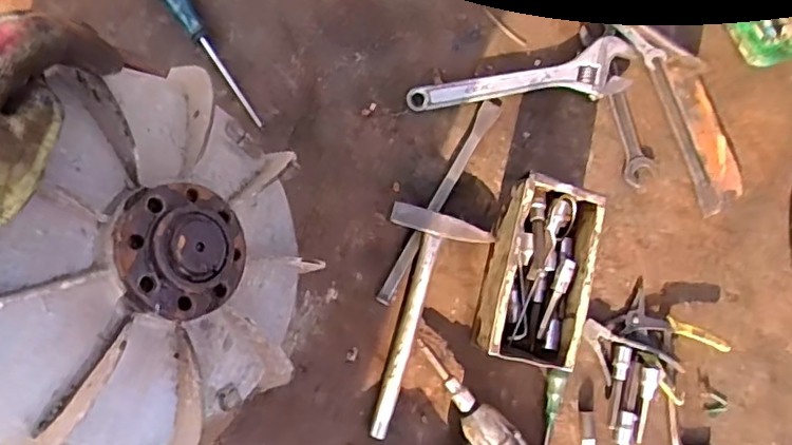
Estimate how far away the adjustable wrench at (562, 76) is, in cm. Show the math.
Opposite edges: (410, 109), (632, 48)
Physical size across the view ≈ 28.9 cm
Size in the image = √((632 − 410)² + (109 − 48)²) = 230 px
Focal length ≈ 620 px
Depth = focal length × physical size / size in the image = 620 × 28.9 / 230 = 77.9 cm
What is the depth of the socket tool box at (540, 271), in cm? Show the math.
Opposite edges: (561, 181), (520, 362)
Physical size across the view ≈ 22.2 cm
Size in the image = √((561 − 520)² + (362 − 181)²) = 186 px
Depth = focal length × physical size / size in the image = 620 × 22.2 / 186 = 74.0 cm
